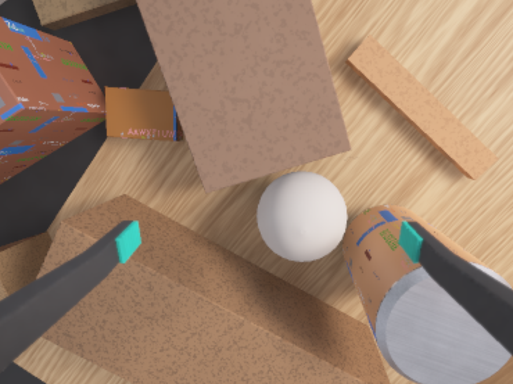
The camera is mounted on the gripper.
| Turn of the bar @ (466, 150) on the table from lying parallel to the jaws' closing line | 41° |
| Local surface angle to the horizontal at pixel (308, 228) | 7° |
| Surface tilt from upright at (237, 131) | 90° |
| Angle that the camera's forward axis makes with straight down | 15° |
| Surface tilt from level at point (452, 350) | 0° |
